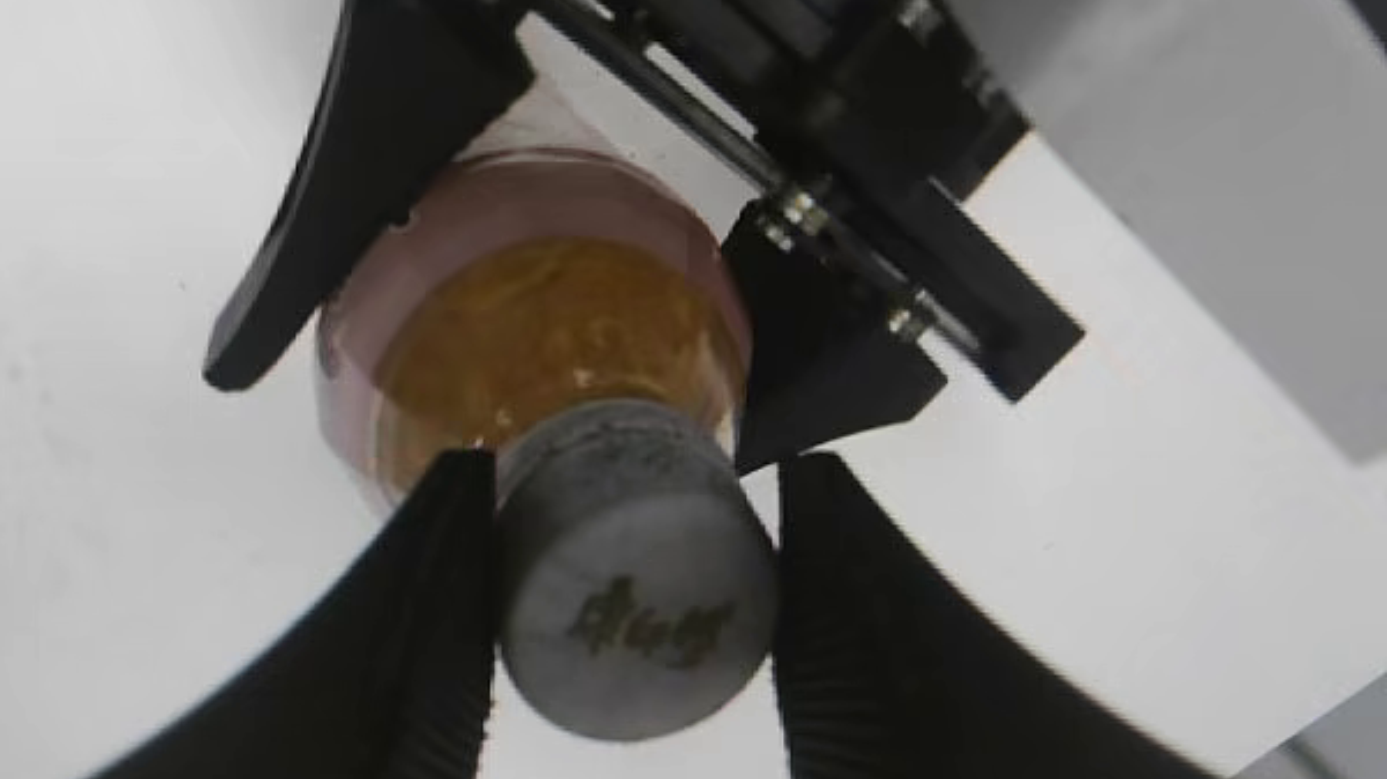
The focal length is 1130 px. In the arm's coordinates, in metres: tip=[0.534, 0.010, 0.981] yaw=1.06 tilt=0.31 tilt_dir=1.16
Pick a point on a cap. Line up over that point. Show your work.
Cap: pixel (632, 595)
Going straight down, the gripper lands at: (642, 541)
Offset right in the picture ≈ -0.007 m
Offset up in the picture ≈ 0.006 m, after correcting for the viewing angle (in raw pixels, the point is below the landing spot)
Picture right, in the arm's axes = (cos(yaw), sin(yaw)) = (cos(1.06), sin(1.06)) = (0.489, 0.872)
Picture up, in the arm's axes = (-sin(yaw), cos(yaw)) = (-0.872, 0.489)
Move = offset right * picture right + offset up * picture up = -0.007 * (0.489, 0.872) + 0.006 * (-0.872, 0.489) = (-0.009, -0.003) m
Goal = tip + move = (0.534, 0.010) + (-0.009, -0.003) = (0.525, 0.007) m
Length of the move = sqrt((-0.009)^2 + (-0.003)^2) = 0.009 m
Lined up to begin with (within 0.02 m)? 0.009 < 0.02, so yes
